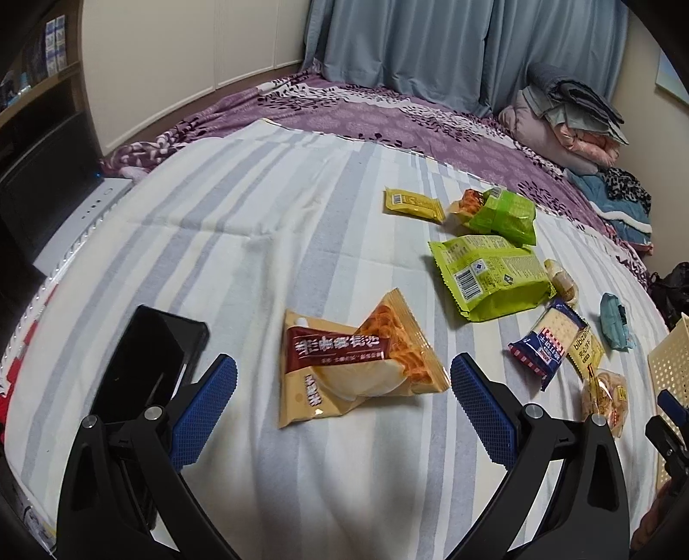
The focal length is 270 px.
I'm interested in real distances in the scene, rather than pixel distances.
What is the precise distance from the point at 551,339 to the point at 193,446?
268mm

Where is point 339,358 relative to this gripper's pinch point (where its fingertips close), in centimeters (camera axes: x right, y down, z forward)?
(-0.1, 0.9, 1.6)

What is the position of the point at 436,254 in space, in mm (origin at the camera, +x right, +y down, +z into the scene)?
(87, -25, 230)

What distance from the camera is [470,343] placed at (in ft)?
0.648

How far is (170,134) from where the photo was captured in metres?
0.460

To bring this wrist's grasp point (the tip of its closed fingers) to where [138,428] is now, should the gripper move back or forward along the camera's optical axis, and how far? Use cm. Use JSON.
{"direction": "back", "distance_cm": 7.8}

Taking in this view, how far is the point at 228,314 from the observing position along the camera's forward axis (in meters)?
0.189

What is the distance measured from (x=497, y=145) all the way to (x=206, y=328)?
1158 millimetres

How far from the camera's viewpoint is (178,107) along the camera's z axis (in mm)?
480

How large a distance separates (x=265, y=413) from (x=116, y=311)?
164mm

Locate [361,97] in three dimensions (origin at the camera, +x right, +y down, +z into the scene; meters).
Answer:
(0.083, -0.768, 0.908)

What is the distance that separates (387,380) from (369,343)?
0.078ft

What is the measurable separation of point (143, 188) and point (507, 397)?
1.423ft

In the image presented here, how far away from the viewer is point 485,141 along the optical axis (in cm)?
84.2

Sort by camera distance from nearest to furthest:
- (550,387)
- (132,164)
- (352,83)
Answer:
(550,387), (132,164), (352,83)

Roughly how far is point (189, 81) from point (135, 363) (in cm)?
71.6

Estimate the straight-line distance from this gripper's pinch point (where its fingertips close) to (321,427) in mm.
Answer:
58

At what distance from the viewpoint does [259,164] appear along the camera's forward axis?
1.150 feet

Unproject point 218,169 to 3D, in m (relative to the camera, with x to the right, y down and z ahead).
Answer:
(-0.178, -0.164, 0.331)

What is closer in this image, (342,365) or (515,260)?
(342,365)

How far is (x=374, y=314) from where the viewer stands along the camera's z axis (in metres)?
0.174

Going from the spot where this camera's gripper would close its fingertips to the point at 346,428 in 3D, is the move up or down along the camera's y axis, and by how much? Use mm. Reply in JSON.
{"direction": "down", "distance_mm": 56}

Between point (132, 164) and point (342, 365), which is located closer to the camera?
point (342, 365)

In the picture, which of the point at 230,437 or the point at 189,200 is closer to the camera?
the point at 230,437

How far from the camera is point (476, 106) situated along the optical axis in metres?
1.042

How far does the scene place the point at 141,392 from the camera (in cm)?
13.1

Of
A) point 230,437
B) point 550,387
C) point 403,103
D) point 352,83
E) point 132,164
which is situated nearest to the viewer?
point 230,437
